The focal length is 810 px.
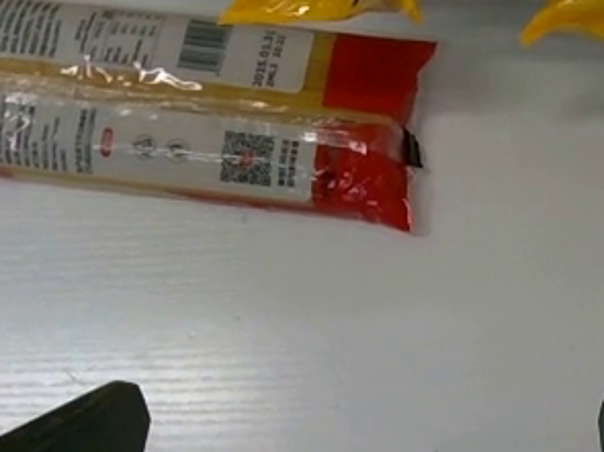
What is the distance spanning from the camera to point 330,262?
373mm

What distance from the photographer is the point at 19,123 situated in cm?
38.6

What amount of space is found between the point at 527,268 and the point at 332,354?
97 millimetres

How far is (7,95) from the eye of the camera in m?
0.387

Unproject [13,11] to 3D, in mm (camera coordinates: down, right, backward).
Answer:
(-98, -131, -396)

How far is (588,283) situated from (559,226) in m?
0.030

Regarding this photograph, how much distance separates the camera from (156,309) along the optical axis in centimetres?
37.9

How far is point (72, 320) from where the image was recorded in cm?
38.4

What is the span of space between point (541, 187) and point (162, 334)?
0.616 feet

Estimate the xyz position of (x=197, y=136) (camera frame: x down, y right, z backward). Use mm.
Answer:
(-39, -45, -369)

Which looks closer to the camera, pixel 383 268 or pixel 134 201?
pixel 383 268

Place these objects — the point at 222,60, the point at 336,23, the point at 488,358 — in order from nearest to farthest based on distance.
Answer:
the point at 488,358
the point at 222,60
the point at 336,23

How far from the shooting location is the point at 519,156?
37.2 centimetres

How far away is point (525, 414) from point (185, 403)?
6.02 inches

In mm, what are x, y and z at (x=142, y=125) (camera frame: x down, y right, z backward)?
(-44, -70, -374)

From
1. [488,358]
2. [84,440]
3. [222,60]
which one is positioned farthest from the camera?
[222,60]

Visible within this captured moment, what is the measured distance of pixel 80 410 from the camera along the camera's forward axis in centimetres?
12.7

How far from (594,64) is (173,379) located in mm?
247

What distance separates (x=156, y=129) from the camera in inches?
14.68

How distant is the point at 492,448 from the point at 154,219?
18.9 cm

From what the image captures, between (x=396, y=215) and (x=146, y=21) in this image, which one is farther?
(x=146, y=21)

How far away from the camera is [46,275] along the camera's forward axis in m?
0.391

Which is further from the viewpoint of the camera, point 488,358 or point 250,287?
point 250,287
